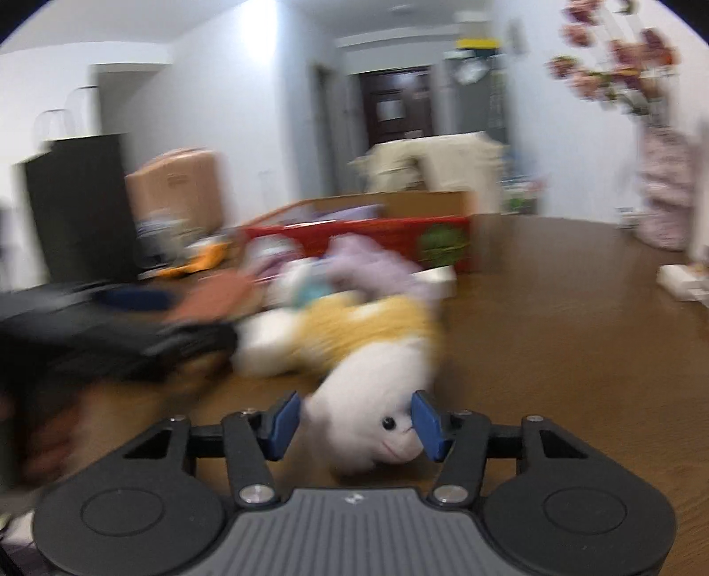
(1) distance camera point (252, 258)
A rough figure will do.
Solution: 385 mm
(2) Does point (192, 251) sit beyond the 800 mm mark from the camera? Reply YES or NO.
Solution: NO
(3) Depth-wise, point (255, 68) or point (615, 279): which comes first?
Solution: Point (615, 279)
